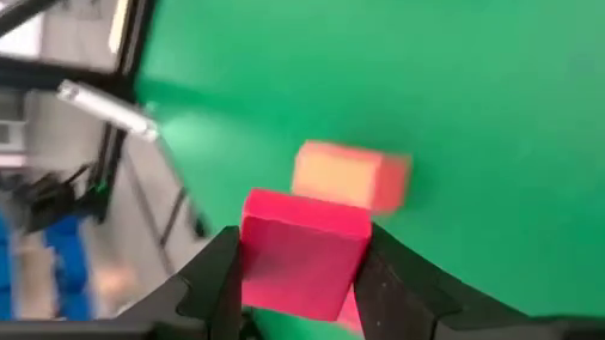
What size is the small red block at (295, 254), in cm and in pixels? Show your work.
Real span ≈ 2.8 cm
Endpoints: (241, 244), (356, 267)
Span in pixels = sqrt((356 - 241)^2 + (267 - 244)^2) = 117 px
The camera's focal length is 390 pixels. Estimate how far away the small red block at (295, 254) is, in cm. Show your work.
Distance = focal length * real span / span in pixels = 390 * 2.8 / 117 = 9.3 cm
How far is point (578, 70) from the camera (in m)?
0.163
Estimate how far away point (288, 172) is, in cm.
30.9
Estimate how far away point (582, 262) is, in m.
0.162
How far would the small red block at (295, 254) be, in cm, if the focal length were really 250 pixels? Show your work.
Distance = focal length * real span / span in pixels = 250 * 2.8 / 117 = 6.0 cm
